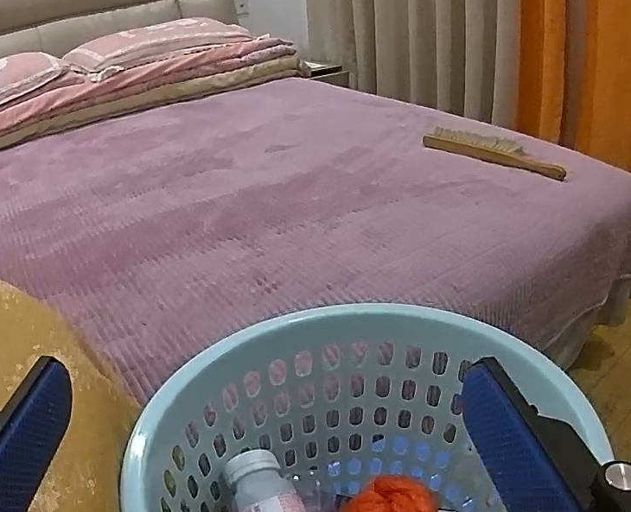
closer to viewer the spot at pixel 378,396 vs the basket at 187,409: basket at 187,409
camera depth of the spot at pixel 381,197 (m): 0.954
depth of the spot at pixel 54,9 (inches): 72.0
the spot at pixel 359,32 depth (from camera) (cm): 231.5
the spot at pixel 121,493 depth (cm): 23.7
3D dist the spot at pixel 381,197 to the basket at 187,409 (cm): 69.9
